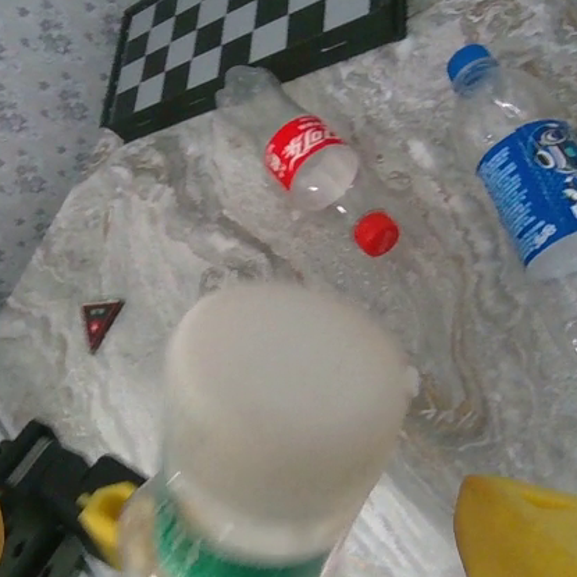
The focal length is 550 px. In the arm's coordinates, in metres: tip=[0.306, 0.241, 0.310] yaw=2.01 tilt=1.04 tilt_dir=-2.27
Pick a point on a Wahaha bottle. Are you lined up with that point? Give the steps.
Wahaha bottle: at (309, 159)
Spot straight below the gripper: (527, 541)
Gap right in the image ≈ -0.077 m
Gap up in the image ≈ 0.268 m
Image right, in the arm's axes = (cos(yaw), sin(yaw)) = (cos(2.01), sin(2.01)) = (-0.425, 0.905)
Image up, in the arm's axes = (-sin(yaw), cos(yaw)) = (-0.905, -0.425)
Move = gap right · image right + gap up · image up = -0.077 · (-0.425, 0.905) + 0.268 · (-0.905, -0.425) = (-0.210, -0.184) m
Goal = tip + move = (0.306, 0.241) + (-0.210, -0.184) = (0.096, 0.057) m
Length of the move = √((-0.210)² + (-0.184)²) = 0.279 m
Lined up (within 0.02 m)? 0.279 ≥ 0.02, so no
